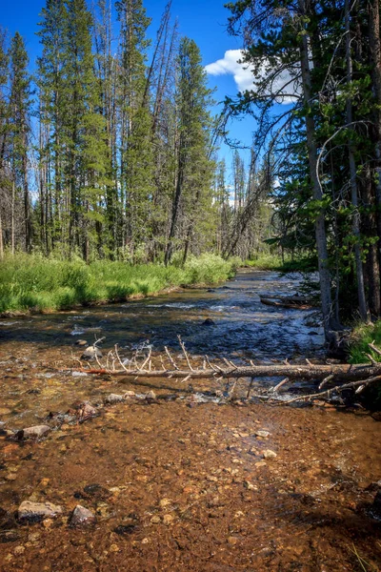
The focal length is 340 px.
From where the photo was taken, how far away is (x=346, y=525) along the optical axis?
8.57ft

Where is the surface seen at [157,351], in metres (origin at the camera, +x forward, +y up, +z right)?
(8.12, -1.56, -0.79)

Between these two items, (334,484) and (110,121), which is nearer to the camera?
(334,484)

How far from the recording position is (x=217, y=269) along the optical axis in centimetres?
2880

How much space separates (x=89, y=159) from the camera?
22172mm

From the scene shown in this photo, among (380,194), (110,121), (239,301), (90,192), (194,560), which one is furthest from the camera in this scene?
(110,121)

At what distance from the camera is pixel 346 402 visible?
16.6 ft

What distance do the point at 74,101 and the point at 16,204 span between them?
29741mm

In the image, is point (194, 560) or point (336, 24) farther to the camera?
point (336, 24)

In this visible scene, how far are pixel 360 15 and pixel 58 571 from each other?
10610 mm

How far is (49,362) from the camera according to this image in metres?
7.14

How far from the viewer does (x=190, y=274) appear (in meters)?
26.0

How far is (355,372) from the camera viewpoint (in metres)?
4.16

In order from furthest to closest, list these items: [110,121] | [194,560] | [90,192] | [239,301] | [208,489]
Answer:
[110,121]
[90,192]
[239,301]
[208,489]
[194,560]

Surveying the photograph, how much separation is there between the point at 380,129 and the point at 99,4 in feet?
93.6

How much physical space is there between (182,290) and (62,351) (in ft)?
52.1

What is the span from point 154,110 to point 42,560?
99.6ft

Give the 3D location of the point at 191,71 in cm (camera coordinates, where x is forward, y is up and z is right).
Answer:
(2614, 1650, 11)

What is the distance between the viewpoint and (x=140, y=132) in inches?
944

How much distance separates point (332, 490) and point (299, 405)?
2058mm

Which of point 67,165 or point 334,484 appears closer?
point 334,484

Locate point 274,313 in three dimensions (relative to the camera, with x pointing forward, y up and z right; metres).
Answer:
(14.12, -1.13, 3.51)

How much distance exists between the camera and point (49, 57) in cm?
2314
